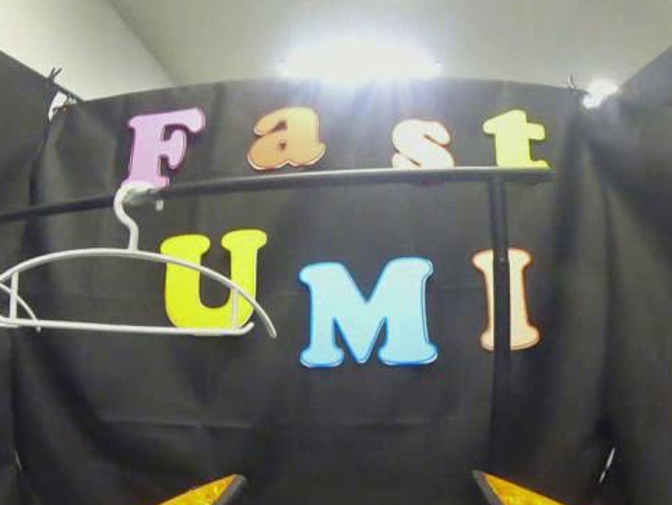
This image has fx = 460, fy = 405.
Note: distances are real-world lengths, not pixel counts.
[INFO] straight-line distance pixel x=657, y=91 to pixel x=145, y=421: 156 centimetres
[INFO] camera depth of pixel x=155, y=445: 96 centimetres
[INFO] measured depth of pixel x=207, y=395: 101 centimetres
